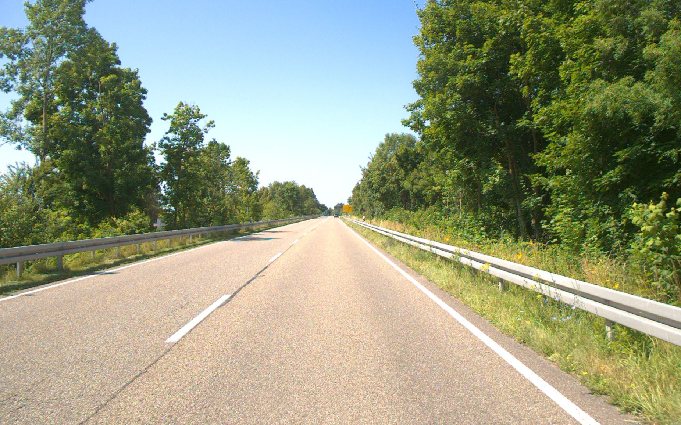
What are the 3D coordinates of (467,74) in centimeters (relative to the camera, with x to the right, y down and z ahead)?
(517, -537, 2424)

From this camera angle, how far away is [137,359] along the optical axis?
6.24 meters

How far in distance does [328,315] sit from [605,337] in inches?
163

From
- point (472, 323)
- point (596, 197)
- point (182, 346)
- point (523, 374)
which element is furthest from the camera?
point (596, 197)

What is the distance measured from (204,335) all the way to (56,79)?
29.7 meters

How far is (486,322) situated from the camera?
845 cm

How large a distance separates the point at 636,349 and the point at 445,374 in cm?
189

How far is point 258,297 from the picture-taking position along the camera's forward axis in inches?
427

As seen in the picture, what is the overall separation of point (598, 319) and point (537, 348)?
0.89 meters

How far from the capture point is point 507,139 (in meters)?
24.7

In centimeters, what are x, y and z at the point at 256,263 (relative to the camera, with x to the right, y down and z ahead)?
(-254, 147, 1794)

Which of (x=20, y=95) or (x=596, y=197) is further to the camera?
(x=20, y=95)

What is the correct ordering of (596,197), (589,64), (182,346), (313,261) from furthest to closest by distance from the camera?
1. (313,261)
2. (596,197)
3. (589,64)
4. (182,346)

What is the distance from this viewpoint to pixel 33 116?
39.2 m

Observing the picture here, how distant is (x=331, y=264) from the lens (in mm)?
17640

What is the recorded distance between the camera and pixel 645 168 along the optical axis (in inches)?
687

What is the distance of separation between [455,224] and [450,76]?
22.0 feet

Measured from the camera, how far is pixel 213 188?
225ft

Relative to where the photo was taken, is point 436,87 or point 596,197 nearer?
point 596,197

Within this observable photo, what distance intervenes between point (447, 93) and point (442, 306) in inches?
593

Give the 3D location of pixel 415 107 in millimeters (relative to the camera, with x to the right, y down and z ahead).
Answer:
(3634, -4895, 28820)

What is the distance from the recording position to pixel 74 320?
8.56 m

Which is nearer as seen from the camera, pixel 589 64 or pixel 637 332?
pixel 637 332
